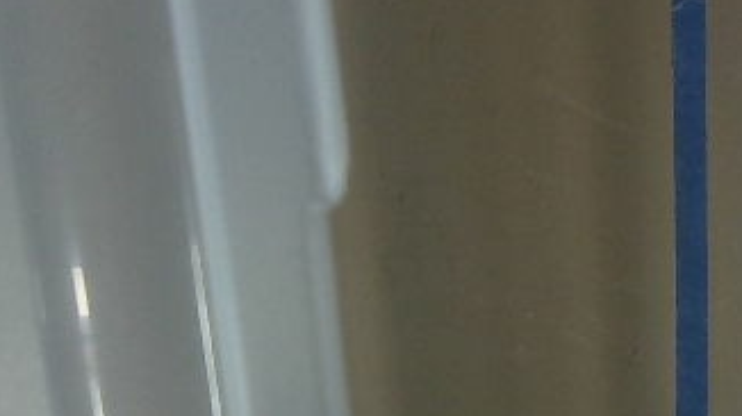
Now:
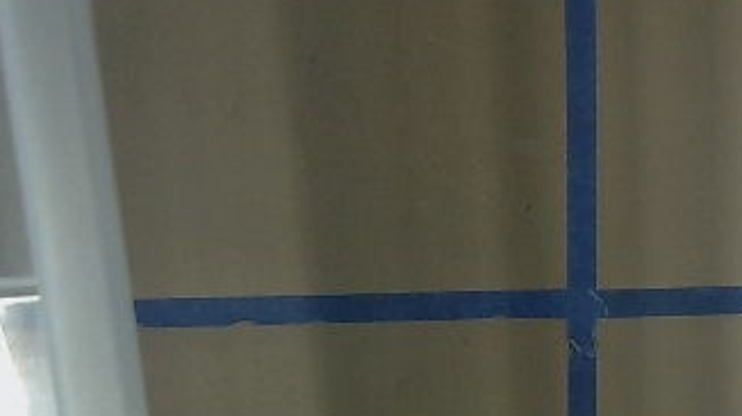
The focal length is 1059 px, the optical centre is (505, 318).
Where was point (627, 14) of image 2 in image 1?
[740, 142]
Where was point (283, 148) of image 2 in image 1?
[368, 294]
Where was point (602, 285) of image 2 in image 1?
out of view
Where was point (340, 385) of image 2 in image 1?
out of view
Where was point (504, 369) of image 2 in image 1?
out of view
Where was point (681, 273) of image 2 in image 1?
out of view
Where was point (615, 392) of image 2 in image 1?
out of view
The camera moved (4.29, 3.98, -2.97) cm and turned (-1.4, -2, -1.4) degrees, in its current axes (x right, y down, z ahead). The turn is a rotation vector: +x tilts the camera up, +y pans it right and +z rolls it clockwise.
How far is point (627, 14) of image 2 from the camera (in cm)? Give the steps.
In image 1: (740, 142)
Lens distortion: small
Corrected for the turn = (740, 142) rotated by (1.4, 2, 1.4) degrees = (785, 120)
Shift in x = 785 - 627 = 158 px
Pixels from centre = 785 - 505 = 280 px
Depth = (focal length * move right - pixels from centre * move ahead) / shift = (1059 * 4.29 - 280 * (-2.97)) / 158 = (4543.11 - (-831.6)) / 158 = 5374.71 / 158 = 34.0 cm
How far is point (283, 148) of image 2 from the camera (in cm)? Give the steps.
In image 1: (368, 294)
Lens distortion: small
Corrected for the turn = (368, 294) rotated by (1.4, 2, 1.4) degrees = (406, 265)
Shift in x = 406 - 283 = 123 px
Pixels from centre = 406 - 505 = -99 px
Depth = (focal length * move right - pixels from centre * move ahead) / shift = (1059 * 4.29 - (-99) * (-2.97)) / 123 = (4543.11 - 294.03) / 123 = 4249.08 / 123 = 34.5 cm
